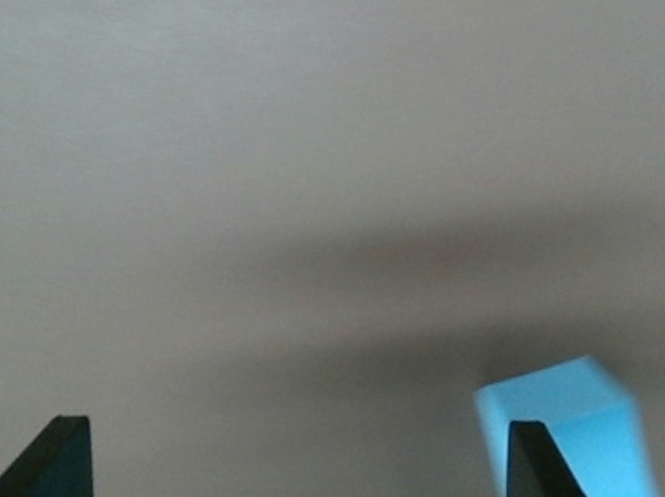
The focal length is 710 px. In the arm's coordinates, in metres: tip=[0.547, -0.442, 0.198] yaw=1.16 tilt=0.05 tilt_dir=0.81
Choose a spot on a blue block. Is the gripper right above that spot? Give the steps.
Blue block: pixel (578, 399)
Where the gripper would land: (308, 248)
Offset right in the image ≈ 0.129 m
Offset up in the image ≈ -0.071 m
Image right, in the arm's axes = (cos(yaw), sin(yaw)) = (cos(1.16), sin(1.16)) = (0.399, 0.917)
Image up, in the arm's axes = (-sin(yaw), cos(yaw)) = (-0.917, 0.399)
Move = offset right * image right + offset up * image up = 0.129 * (0.399, 0.917) + (-0.071) * (-0.917, 0.399) = (0.117, 0.090) m
Goal = tip + move = (0.547, -0.442) + (0.117, 0.090) = (0.664, -0.352) m
Distance to move = sqrt(0.117^2 + 0.090^2) = 0.148 m
Lined up (within 0.02 m)? 0.148 >= 0.02, so no
